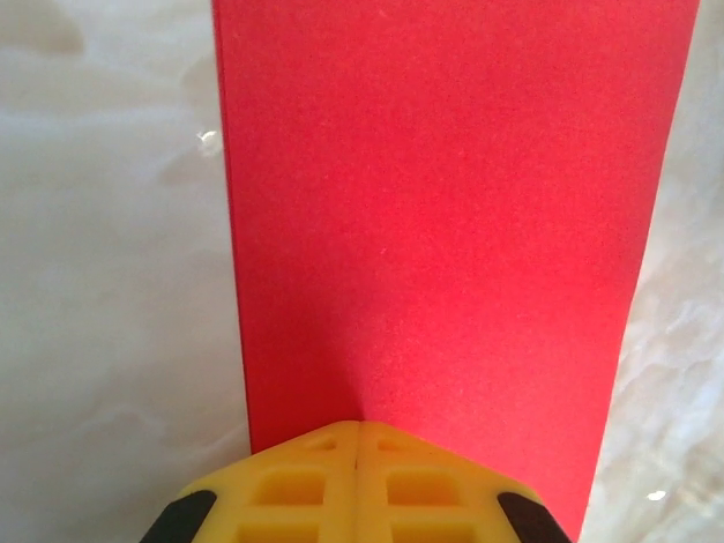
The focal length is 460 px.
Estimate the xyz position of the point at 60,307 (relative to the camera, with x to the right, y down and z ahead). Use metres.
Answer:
(-0.040, 0.005, 0.060)

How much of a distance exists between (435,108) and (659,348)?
12.2cm

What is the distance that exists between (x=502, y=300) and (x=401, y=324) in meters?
0.027

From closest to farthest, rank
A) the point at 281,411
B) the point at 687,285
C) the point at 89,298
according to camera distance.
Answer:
the point at 89,298
the point at 281,411
the point at 687,285

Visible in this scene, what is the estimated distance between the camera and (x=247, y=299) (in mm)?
72

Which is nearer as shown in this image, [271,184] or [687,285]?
[271,184]

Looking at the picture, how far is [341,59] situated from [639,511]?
0.682 feet

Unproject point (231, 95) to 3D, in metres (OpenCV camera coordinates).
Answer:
(-0.018, -0.024, 0.062)

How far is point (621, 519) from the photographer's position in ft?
0.580

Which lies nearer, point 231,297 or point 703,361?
point 231,297

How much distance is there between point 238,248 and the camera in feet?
0.226

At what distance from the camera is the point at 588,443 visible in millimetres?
143

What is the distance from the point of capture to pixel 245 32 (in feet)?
0.199

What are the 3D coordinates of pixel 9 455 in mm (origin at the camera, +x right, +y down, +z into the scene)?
(-49, 26, 62)

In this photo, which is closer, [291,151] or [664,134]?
[291,151]

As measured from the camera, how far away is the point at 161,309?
0.066 m

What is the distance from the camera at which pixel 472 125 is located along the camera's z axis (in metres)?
0.084

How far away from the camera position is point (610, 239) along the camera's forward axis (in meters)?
0.116

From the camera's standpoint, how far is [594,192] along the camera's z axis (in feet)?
0.350

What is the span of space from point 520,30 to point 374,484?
8.1 centimetres

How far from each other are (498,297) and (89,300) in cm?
7.8

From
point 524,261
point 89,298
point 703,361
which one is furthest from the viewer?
point 703,361

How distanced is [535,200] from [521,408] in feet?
0.180
